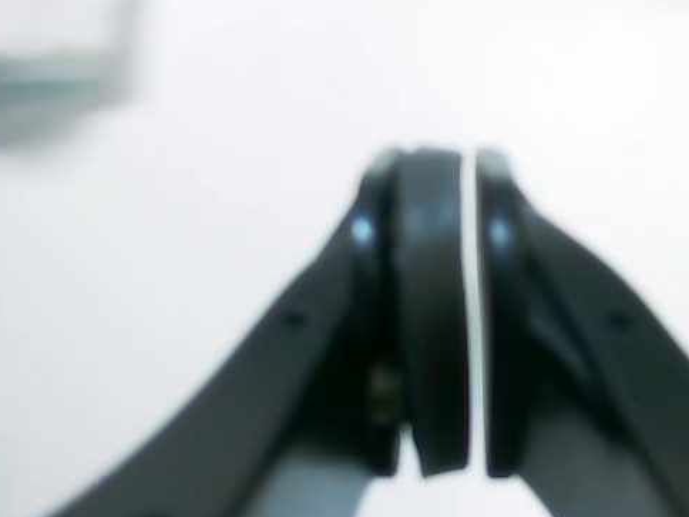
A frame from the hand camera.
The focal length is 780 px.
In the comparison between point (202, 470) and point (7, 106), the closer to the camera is point (202, 470).
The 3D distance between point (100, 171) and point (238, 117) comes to 44 millimetres.
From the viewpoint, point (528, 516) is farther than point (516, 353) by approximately 170 millimetres.
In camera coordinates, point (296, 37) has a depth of 260 millimetres.
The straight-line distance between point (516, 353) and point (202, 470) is 44 millimetres.
